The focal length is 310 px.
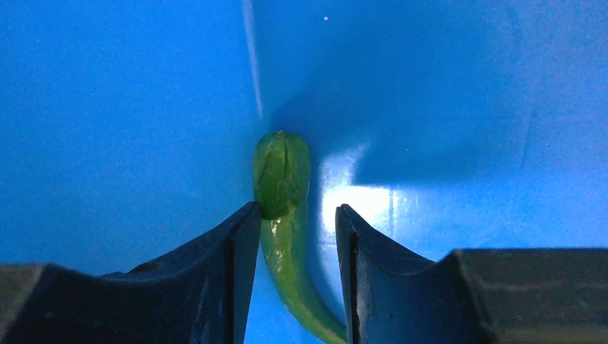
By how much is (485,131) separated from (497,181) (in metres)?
0.025

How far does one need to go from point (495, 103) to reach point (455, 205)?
5.0 cm

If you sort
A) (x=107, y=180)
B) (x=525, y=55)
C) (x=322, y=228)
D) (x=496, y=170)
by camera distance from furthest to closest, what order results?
(x=107, y=180) > (x=322, y=228) > (x=496, y=170) > (x=525, y=55)

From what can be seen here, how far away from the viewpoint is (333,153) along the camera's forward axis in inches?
6.18

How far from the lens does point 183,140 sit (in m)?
0.175

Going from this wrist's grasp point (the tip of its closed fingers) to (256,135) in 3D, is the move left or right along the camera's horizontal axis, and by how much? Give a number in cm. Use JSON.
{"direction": "left", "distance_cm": 2.2}

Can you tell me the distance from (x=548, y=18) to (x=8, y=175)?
32.8cm

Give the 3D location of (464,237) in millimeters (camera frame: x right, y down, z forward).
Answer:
(78, 34, 156)

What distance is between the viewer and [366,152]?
152mm

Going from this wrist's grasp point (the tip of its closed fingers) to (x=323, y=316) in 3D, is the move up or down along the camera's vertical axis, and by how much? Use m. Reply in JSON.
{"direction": "down", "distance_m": 0.067}

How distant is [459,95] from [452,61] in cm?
1.5

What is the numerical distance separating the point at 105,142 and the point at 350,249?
0.577 feet

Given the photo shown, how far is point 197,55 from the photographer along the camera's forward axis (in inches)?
6.06

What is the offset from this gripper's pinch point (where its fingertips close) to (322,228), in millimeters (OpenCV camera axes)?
(13, 14, 25)

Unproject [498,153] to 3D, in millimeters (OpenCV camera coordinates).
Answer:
(83, -8, 135)

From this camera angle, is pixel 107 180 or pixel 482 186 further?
pixel 107 180

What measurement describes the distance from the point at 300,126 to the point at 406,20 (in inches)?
2.58

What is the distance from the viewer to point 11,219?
0.779 feet

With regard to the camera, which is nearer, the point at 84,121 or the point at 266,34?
the point at 266,34

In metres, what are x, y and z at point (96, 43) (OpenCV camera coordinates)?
(-0.115, -0.069, 0.166)

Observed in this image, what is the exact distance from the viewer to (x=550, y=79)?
0.390ft

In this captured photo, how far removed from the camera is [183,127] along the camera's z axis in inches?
6.76

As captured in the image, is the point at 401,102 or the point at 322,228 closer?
the point at 401,102

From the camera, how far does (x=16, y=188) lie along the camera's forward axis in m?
0.224

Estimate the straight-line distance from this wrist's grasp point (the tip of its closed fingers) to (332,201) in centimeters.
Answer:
2.5

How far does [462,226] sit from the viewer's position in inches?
6.06

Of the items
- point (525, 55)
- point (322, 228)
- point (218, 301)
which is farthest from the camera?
point (322, 228)
